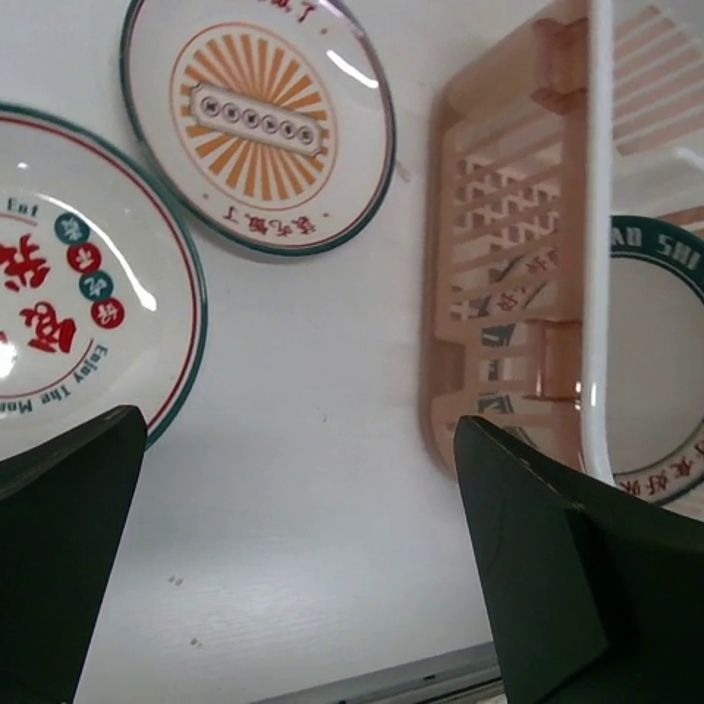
Prompt: What lateral offset do the fingertips have to make up to be aligned with the red-character plate at [28, 292]? (Unit: mm) No need to be exact. Return JSON. Use signs: + is right.
Response: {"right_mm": -148}

Prompt: Along the tool's pointing axis, how far past the tip is the red-character plate at [28, 292]? (Unit: mm) No need to be exact. Return JSON.
Response: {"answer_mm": 134}

